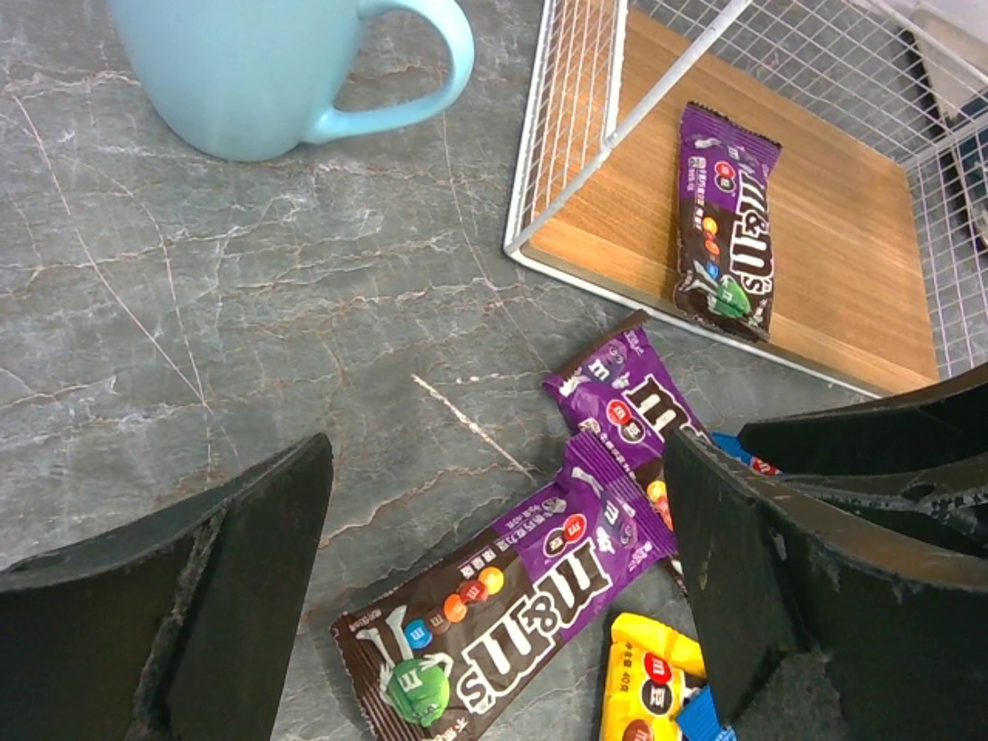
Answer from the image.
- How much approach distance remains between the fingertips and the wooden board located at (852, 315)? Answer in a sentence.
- Along where the gripper points, the separation between its tips and the wooden board is 171mm.
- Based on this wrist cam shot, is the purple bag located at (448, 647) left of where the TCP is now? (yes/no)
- Yes
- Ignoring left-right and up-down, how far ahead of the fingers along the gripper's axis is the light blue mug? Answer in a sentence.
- Along the tool axis, the light blue mug sits beyond the tool tip by 109mm.
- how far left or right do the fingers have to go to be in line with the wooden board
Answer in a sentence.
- For the fingers to line up with the wooden board, the hand should shift 209mm right.
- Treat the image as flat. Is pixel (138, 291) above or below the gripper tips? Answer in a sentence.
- In the image, pixel (138, 291) is above the gripper tips.
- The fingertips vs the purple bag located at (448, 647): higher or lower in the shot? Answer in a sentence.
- In the shot, the fingertips appear higher than the purple bag located at (448, 647).
